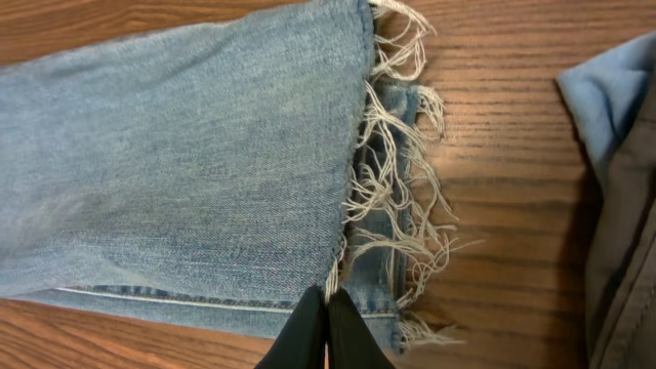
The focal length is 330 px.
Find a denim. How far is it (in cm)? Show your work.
Position in the image: (178, 128)
Opposite edges: (187, 27), (187, 324)
Size in the image = 324 - 27 = 297 px
Physical size ≈ 16.4 cm
Distance from the camera = focal length × physical size / size in the image = 330 × 16.4 / 297 = 18.2 cm
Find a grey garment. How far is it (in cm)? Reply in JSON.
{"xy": [620, 271], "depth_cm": 9.6}
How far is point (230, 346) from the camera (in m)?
0.18
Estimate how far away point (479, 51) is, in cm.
13.8
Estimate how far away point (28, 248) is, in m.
0.22
